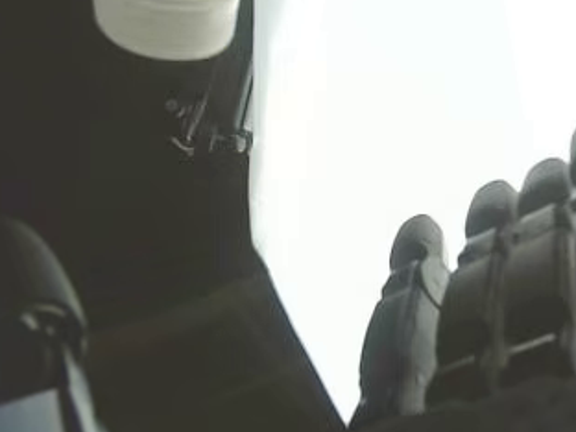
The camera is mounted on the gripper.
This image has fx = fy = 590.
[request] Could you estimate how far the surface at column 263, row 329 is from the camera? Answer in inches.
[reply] 94.5
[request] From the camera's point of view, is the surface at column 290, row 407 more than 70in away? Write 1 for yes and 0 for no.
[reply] 1
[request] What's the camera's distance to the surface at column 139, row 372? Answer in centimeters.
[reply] 230.2
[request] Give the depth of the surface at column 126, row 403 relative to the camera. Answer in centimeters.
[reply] 224.2
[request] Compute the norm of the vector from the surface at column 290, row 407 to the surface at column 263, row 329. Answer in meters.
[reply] 0.330
